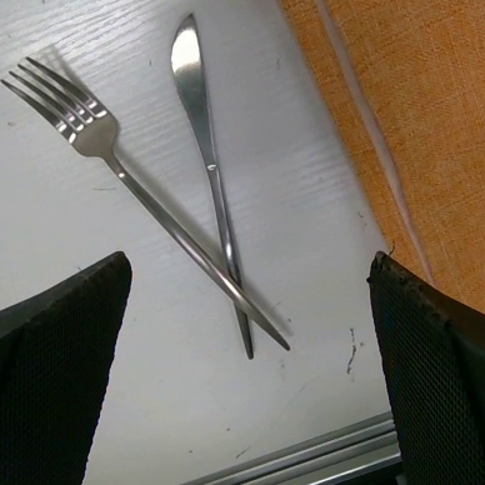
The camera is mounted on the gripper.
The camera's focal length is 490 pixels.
Q1. Left or right of the gripper: the slim silver metal utensil near (186,53)?
A1. Going by the photo, left.

Q2. In this picture, how far from the camera is the slim silver metal utensil near (186,53)?
A2. Somewhere near 24.2 cm.

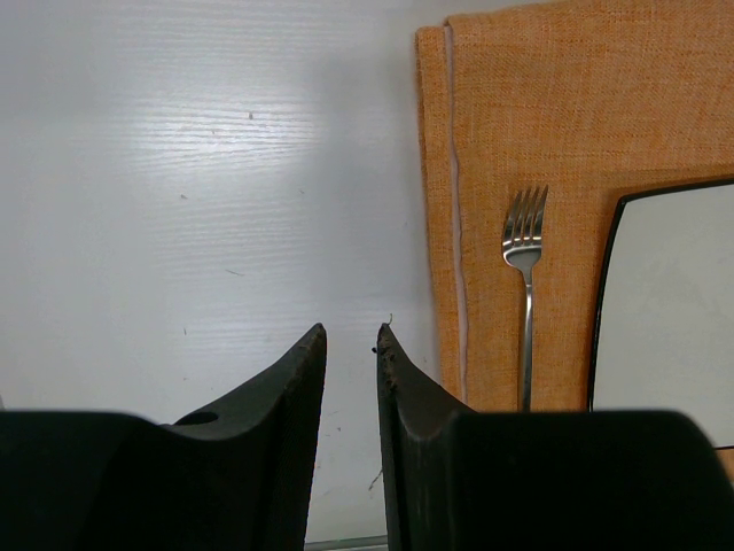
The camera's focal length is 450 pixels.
Q3. Left or right of the gripper: the slim silver metal utensil near (521,240)?
A3. Going by the photo, right.

Q4. In this picture, how far from the camera is the slim silver metal utensil near (521,240)?
A4. Somewhere near 29.3 cm.

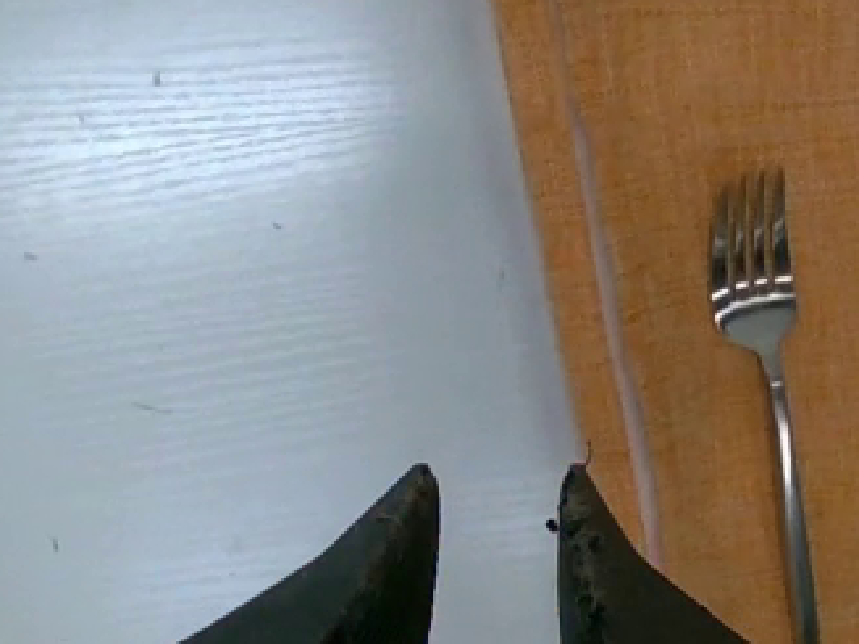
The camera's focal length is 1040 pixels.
Q5. Left or right of the gripper: the slim silver metal utensil near (752,282)?
A5. Going by the photo, right.

Q6. In this picture, how far from the camera is the slim silver metal utensil near (752,282)?
A6. Somewhere near 31.8 cm.

